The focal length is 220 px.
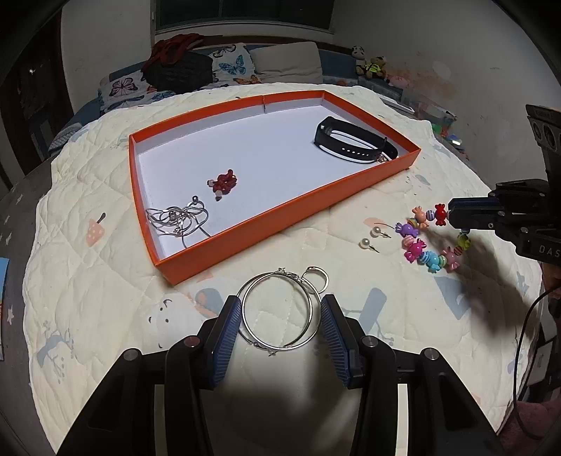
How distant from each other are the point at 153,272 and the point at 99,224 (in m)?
0.084

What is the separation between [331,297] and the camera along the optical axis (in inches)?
4.50

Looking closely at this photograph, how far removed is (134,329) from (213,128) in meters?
0.236

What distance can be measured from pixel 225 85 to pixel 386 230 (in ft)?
4.917

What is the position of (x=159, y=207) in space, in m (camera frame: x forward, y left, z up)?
(0.160, 0.102, 0.030)

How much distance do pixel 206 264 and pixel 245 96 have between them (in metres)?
0.313

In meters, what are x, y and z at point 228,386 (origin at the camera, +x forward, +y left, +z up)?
(0.096, 0.029, -0.077)

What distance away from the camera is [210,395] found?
91 mm

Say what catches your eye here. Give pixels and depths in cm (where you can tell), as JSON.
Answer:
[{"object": "red charm", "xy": [224, 182], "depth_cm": 17.3}, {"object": "black watch", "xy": [351, 144]}, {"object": "colourful candy-bead bracelet", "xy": [414, 250]}, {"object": "dark bag", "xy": [179, 70]}, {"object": "orange tray", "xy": [281, 218], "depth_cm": 14.2}, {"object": "small ring", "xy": [326, 277]}]

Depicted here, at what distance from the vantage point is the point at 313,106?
0.297m

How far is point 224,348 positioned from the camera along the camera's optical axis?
82 millimetres

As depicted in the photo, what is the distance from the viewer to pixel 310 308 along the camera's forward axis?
128mm

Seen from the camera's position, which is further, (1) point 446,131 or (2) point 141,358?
(1) point 446,131

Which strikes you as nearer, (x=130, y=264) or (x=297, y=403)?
(x=297, y=403)

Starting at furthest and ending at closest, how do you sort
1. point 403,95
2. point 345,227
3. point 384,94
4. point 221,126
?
point 384,94 → point 403,95 → point 221,126 → point 345,227

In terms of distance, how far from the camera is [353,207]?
7.06 inches

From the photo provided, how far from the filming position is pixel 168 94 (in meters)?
1.043

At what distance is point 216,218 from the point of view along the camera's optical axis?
0.159 metres
